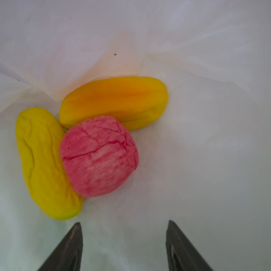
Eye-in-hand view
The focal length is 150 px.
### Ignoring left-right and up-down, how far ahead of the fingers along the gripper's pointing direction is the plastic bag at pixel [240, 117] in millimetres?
103 millimeters

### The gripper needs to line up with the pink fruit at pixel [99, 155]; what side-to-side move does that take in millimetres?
Left 19 millimeters

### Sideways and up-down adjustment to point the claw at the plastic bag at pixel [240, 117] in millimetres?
Right 134 millimeters, then up 34 millimeters

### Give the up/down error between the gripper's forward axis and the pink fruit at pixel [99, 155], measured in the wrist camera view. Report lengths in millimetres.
Up 21 millimeters

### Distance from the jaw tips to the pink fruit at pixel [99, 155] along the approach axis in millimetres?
48 millimeters

